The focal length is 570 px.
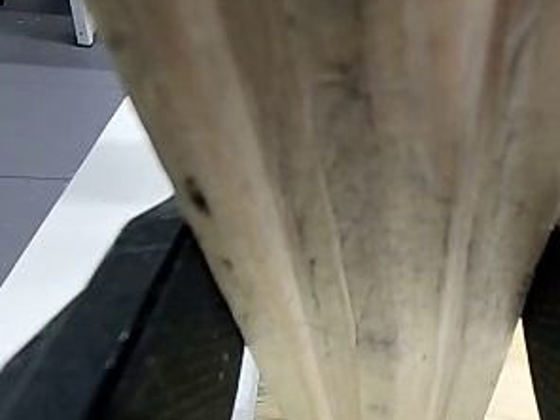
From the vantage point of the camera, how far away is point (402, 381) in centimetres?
8.9

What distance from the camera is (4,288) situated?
0.32 m

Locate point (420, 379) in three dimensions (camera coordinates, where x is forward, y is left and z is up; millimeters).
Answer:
(88, -22, -26)

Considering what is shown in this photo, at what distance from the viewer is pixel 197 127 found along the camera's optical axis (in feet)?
0.19

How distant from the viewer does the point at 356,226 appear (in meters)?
0.06

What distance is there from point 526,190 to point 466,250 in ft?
0.04

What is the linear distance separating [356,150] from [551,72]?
0.065 ft

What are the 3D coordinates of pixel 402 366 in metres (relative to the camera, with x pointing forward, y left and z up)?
(0.085, -0.018, -0.023)

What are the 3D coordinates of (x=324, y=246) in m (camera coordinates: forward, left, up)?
(0.066, -0.005, -0.004)

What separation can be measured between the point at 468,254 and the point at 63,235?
0.33m

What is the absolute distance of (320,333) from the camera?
0.08 m

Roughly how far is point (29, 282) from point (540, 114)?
31.6 centimetres

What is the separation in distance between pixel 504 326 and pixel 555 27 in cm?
4.6

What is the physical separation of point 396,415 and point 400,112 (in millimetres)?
64

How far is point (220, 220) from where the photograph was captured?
0.07 metres

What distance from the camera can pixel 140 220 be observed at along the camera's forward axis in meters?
0.08

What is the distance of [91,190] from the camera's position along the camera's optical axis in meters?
0.39

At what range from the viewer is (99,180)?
0.40 m
